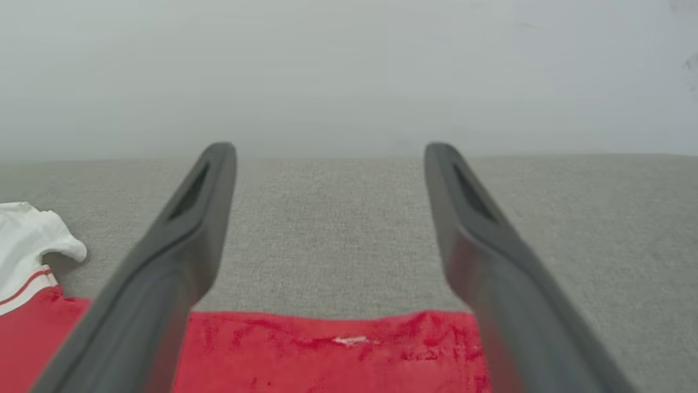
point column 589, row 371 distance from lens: 66 millimeters
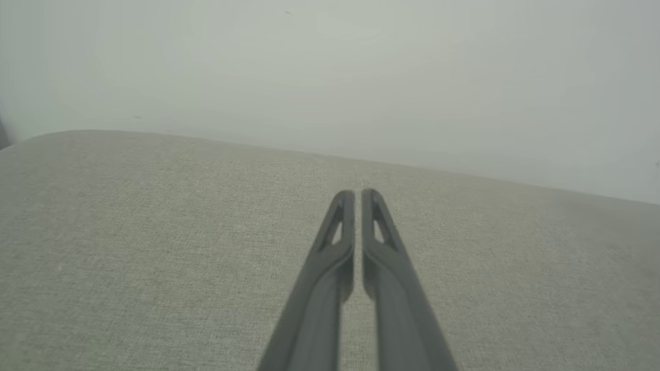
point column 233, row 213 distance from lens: 328 millimeters
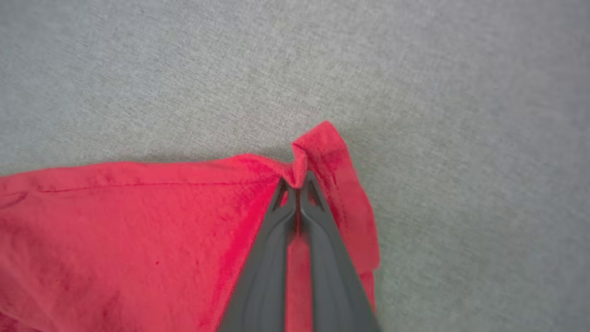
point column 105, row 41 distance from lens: 157 millimeters
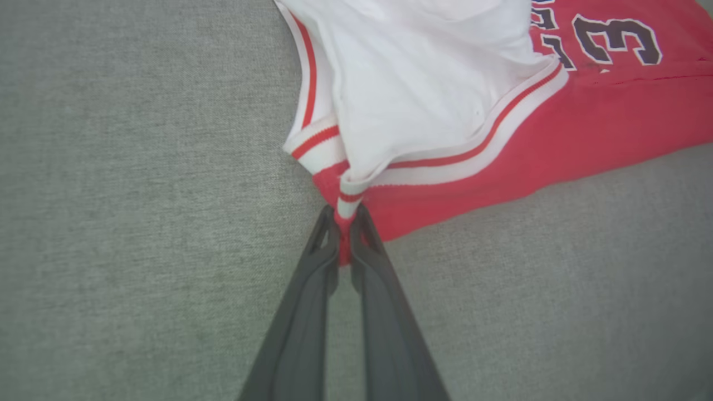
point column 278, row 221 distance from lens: 128 millimeters
